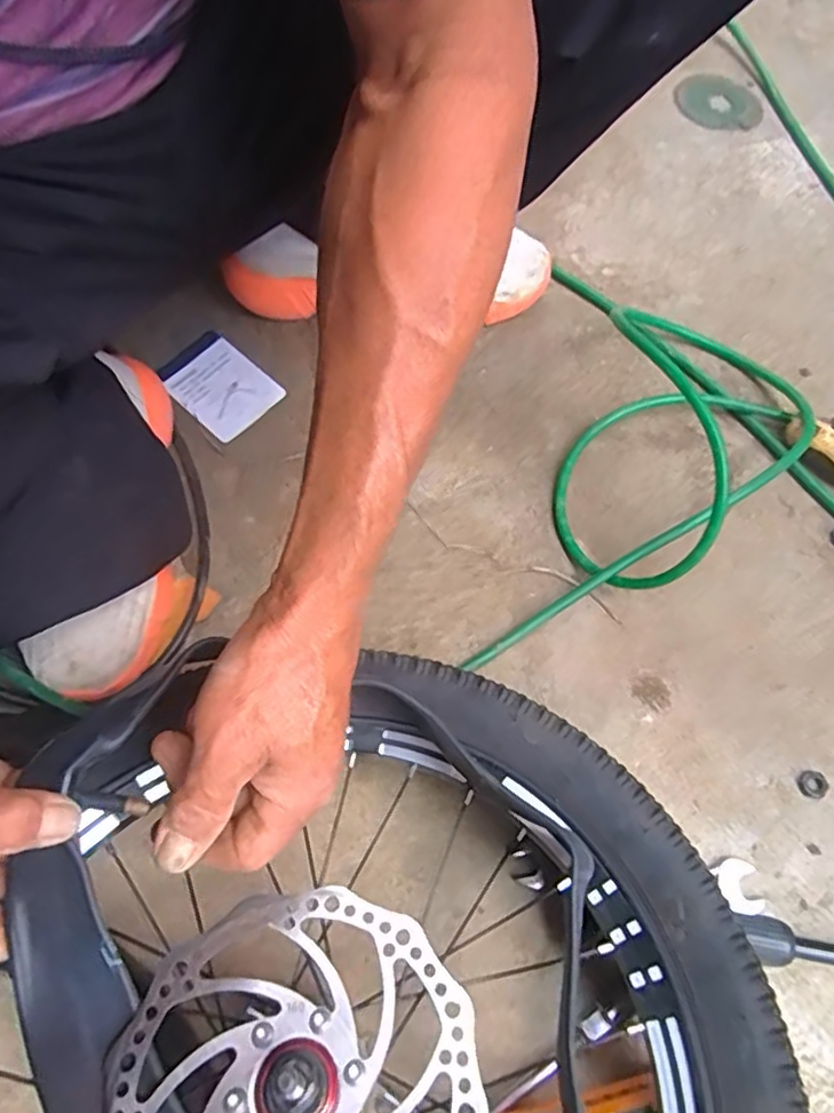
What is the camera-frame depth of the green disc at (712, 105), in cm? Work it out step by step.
Edge pixels: (673, 98), (763, 109)
Actual size parallel to the image plane ≈ 9.8 cm
Apparent size = √((763 − 673)² + (109 − 98)²) = 91 px
Focal length ≈ 700 px
Depth = focal length × actual size ÷ apparent size = 700 × 9.8 ÷ 91 = 75.4 cm
